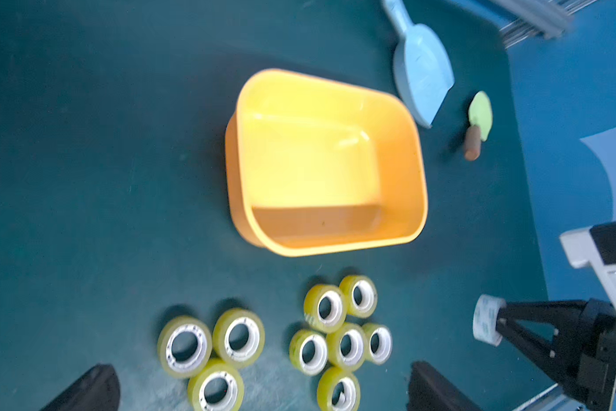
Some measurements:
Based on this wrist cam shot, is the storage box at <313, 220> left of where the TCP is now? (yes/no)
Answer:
No
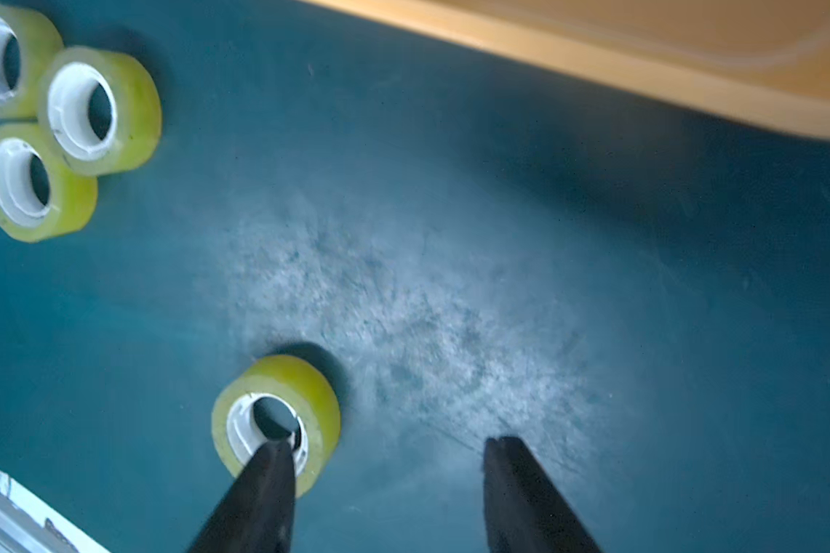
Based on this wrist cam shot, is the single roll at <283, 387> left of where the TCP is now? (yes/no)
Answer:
Yes
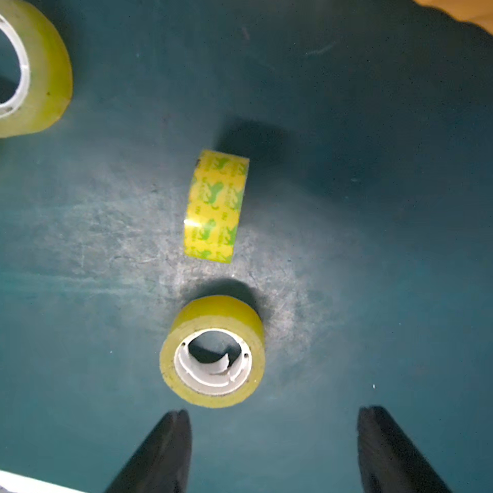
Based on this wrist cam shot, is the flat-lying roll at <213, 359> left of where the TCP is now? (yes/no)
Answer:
Yes
